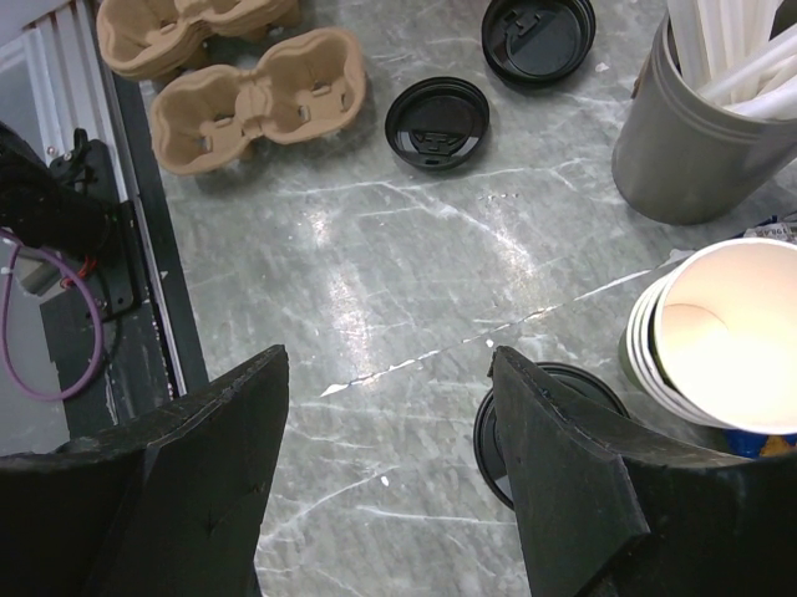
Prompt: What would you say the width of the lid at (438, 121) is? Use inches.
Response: 3.6 inches

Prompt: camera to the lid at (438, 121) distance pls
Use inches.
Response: 17.3 inches

